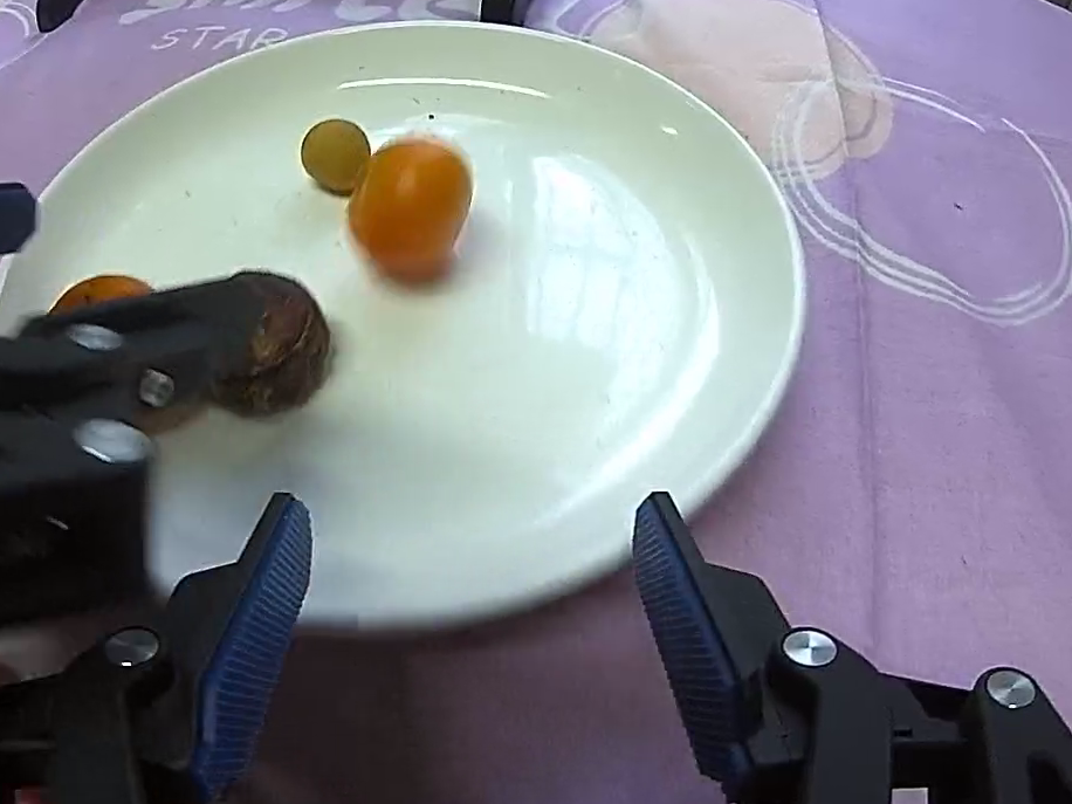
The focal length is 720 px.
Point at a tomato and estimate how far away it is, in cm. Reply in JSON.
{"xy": [409, 207], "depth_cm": 21.0}
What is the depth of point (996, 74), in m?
0.299
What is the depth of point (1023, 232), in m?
0.227
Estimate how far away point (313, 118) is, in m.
0.286
